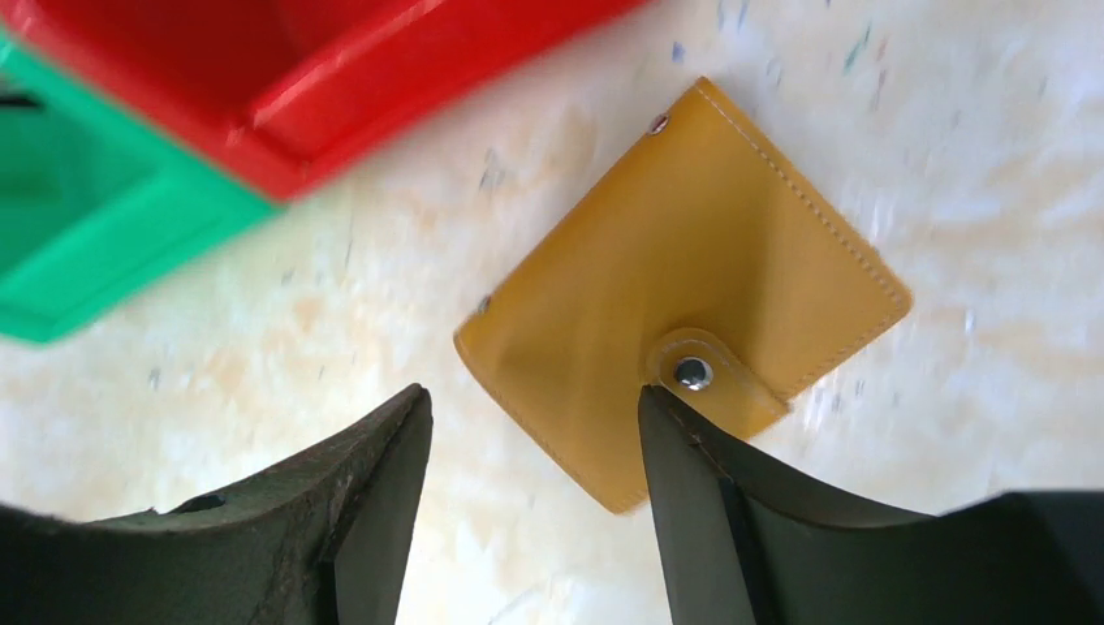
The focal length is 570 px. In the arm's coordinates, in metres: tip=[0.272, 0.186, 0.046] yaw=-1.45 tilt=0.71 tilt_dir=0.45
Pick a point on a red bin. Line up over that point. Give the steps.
Red bin: pixel (281, 83)
Going straight down, the gripper lands at: (537, 393)
Offset right in the image ≈ -0.058 m
Offset up in the image ≈ 0.077 m
Image right, in the arm's axes = (cos(yaw), sin(yaw)) = (cos(-1.45), sin(-1.45)) = (0.121, -0.993)
Image up, in the arm's axes = (-sin(yaw), cos(yaw)) = (0.993, 0.121)
Move = offset right · image right + offset up · image up = -0.058 · (0.121, -0.993) + 0.077 · (0.993, 0.121) = (0.069, 0.067) m
Goal = tip + move = (0.272, 0.186) + (0.069, 0.067) = (0.341, 0.253) m
Distance to move = √(0.069² + 0.067²) = 0.096 m
Lined up before moving (within 0.02 m)? 0.096 ≥ 0.02, so no
